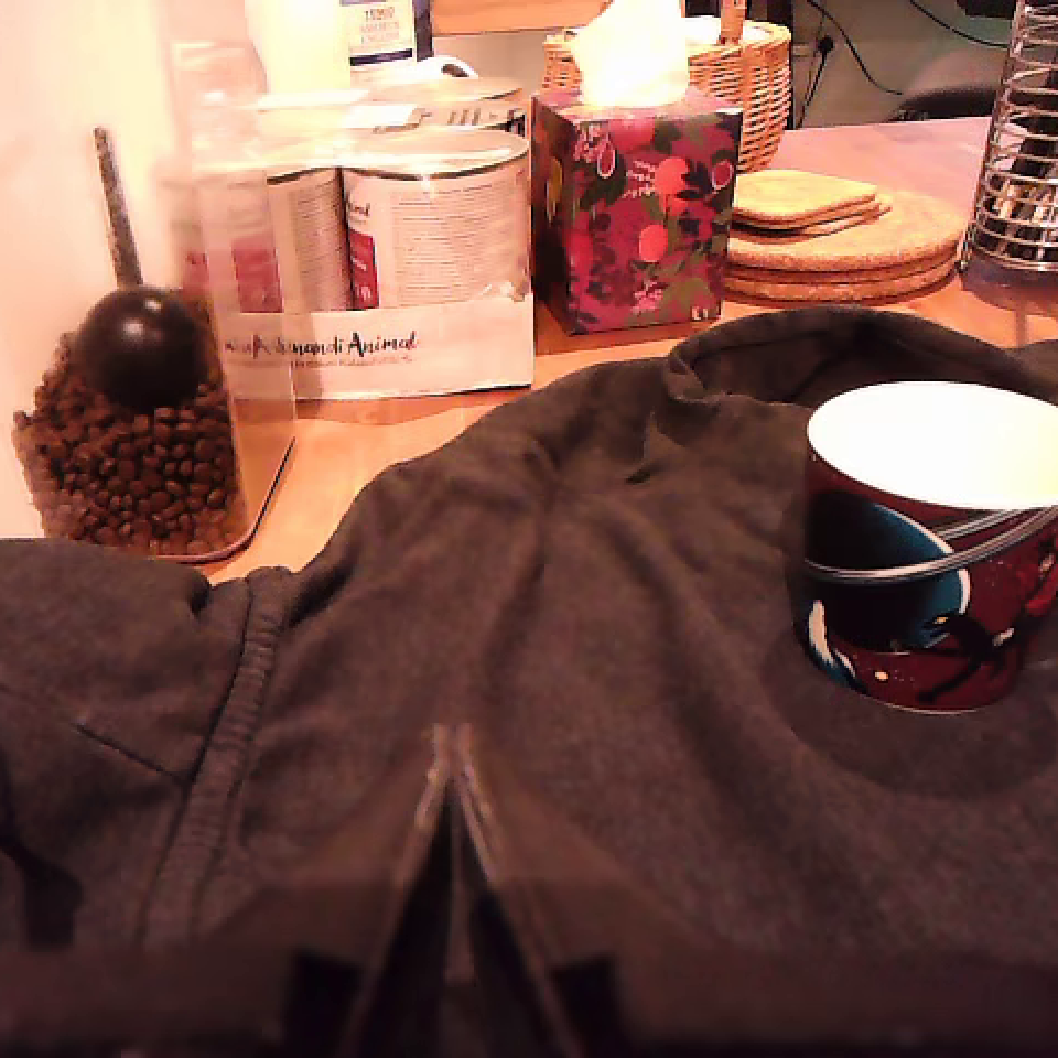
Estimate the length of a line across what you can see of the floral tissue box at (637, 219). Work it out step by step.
Physical size ≈ 13.3 cm
Edges: (637, 109), (637, 329)
Apparent size = 329 - 109 = 220 px
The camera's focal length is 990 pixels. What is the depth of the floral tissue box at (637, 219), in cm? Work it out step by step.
Depth = focal length * physical size / apparent size = 990 * 13.3 / 220 = 59.9 cm
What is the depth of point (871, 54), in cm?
272.9
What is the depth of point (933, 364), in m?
0.459
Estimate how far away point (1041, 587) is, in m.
0.299
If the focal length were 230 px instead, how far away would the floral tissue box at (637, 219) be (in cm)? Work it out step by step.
Depth = focal length * physical size / apparent size = 230 * 13.3 / 220 = 13.9 cm
